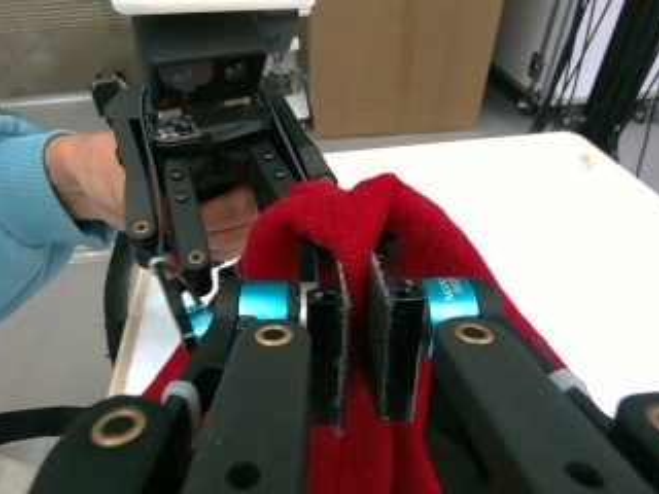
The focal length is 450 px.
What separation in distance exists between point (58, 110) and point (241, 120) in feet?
8.567

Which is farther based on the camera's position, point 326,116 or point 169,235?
point 326,116

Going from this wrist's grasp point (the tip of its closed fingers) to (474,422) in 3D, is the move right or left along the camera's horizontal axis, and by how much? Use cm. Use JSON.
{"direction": "right", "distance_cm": 1.8}

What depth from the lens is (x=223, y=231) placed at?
0.214 m

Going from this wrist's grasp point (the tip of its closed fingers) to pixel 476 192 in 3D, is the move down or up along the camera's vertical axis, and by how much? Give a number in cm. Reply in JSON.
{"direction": "up", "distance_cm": 7.3}

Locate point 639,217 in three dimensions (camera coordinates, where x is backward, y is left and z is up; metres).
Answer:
(-0.507, -0.336, 0.033)

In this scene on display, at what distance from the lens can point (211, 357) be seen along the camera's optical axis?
2.80 inches

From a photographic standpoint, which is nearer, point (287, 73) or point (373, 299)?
point (373, 299)

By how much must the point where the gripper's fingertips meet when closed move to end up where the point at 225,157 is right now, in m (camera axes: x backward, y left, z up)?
(-0.071, 0.044, 0.046)

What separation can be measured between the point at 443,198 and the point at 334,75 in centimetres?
140.1

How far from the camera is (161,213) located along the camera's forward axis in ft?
0.528

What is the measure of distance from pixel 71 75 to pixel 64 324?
163.3 centimetres

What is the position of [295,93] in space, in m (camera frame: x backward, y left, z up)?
(-2.095, 0.162, 0.723)

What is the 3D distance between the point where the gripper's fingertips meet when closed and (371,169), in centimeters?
48.7

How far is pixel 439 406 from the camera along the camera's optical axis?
0.247 feet

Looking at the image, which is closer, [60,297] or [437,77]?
[60,297]

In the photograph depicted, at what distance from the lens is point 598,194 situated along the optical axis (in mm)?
544

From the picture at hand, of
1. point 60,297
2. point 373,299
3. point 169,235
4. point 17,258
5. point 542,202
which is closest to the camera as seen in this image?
point 373,299

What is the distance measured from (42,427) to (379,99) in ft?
5.494

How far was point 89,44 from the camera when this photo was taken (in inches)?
85.96

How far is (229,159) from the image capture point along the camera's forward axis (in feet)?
0.603

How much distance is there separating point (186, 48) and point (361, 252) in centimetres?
10.8

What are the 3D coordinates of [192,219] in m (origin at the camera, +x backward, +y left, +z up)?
(-0.157, 0.049, 0.010)

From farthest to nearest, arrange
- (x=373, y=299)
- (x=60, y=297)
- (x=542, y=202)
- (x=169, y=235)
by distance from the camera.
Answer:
(x=60, y=297), (x=542, y=202), (x=169, y=235), (x=373, y=299)

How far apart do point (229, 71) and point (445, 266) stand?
0.371 ft

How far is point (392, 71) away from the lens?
1.795m

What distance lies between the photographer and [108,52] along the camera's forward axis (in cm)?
221.7
